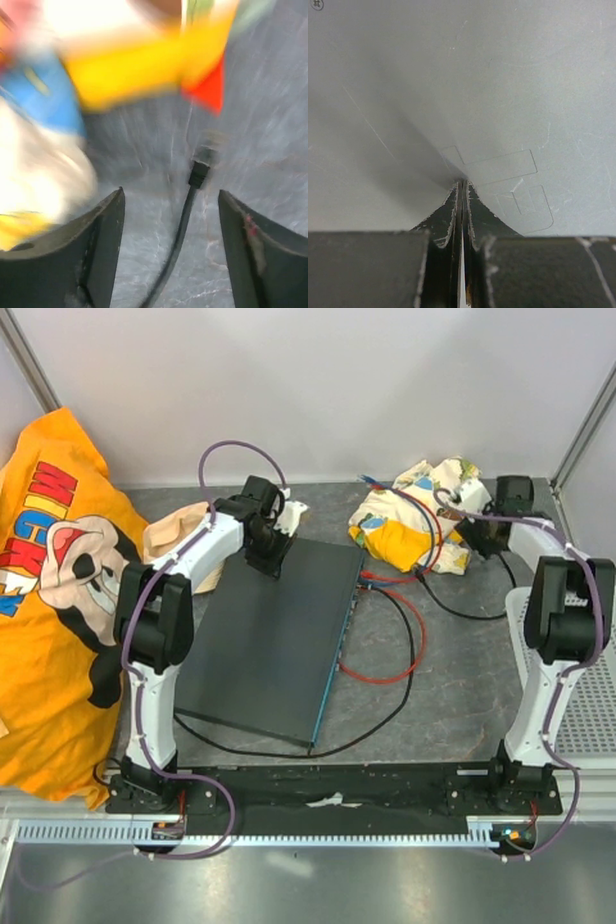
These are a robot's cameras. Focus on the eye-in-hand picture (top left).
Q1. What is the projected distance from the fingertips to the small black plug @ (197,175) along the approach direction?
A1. about 0.039m

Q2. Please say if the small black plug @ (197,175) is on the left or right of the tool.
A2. right

